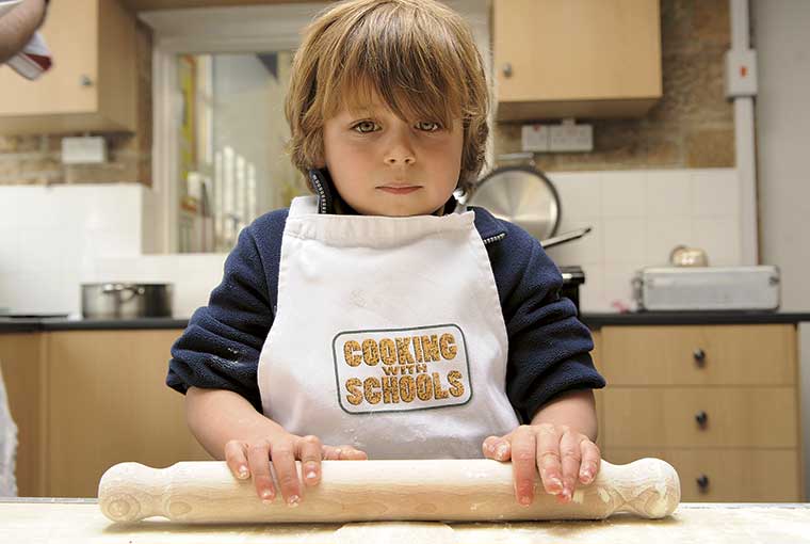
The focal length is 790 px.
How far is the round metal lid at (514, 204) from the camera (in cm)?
272.9
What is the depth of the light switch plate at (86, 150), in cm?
301.2
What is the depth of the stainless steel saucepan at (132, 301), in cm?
255.7
